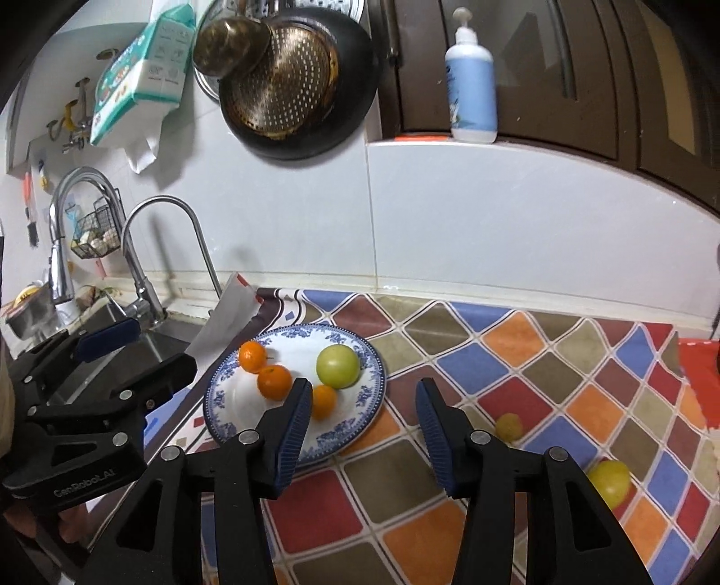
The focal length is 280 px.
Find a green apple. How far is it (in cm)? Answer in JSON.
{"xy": [338, 364], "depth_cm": 28.7}
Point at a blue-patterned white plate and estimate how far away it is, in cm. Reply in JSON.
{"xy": [233, 407], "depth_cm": 27.8}
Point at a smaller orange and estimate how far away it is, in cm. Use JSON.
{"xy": [273, 378], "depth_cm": 27.8}
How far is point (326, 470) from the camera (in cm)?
21.9
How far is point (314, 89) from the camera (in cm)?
22.8
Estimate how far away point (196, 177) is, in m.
0.378
